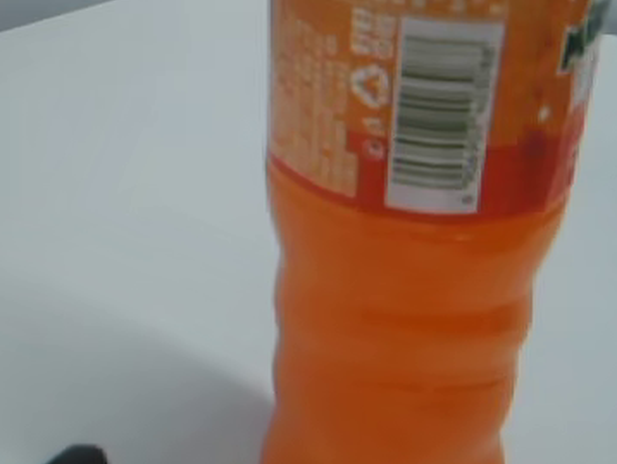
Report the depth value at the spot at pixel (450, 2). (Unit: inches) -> Roughly 5.0 in
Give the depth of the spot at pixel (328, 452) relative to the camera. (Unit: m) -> Roughly 0.182 m
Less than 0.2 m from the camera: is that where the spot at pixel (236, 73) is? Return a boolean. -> False
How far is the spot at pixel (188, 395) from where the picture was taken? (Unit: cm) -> Roughly 27.7 cm
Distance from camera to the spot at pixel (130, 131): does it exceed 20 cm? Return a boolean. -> True
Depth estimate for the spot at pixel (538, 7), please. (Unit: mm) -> Roughly 128 mm
